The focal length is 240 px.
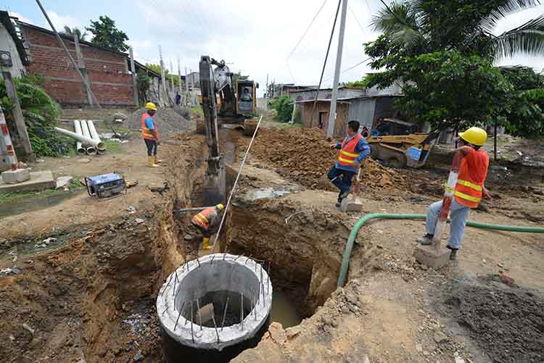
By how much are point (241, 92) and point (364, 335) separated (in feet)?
38.7

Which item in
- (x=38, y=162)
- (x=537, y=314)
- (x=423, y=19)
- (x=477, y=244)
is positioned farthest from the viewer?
(x=423, y=19)

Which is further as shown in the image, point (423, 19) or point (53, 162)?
point (423, 19)

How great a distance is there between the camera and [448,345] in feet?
7.18

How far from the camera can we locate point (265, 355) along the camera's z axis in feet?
7.06

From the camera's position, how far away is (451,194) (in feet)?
8.91

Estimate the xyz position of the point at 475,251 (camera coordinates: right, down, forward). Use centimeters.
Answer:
(298, 103, 355)

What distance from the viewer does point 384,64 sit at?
1031 cm

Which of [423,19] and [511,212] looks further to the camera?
[423,19]

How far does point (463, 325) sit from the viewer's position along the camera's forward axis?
2.36m

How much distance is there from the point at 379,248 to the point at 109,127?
43.3 ft

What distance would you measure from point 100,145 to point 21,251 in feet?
19.1

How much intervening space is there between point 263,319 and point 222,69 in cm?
807

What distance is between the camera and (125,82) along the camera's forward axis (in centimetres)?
1767

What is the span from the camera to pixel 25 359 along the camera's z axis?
111 inches

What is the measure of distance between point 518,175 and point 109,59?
23.2m

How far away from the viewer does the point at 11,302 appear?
9.56ft

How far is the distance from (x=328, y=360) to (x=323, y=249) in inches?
102

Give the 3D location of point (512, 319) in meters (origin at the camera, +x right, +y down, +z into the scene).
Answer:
(2.28, 1.31, 2.30)

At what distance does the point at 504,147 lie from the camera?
1424cm

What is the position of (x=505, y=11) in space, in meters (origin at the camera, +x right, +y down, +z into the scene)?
(8.42, -6.13, 8.74)

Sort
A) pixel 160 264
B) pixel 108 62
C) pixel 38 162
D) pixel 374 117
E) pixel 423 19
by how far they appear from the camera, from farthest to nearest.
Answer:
pixel 108 62, pixel 374 117, pixel 423 19, pixel 38 162, pixel 160 264

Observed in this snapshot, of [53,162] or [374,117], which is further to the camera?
[374,117]
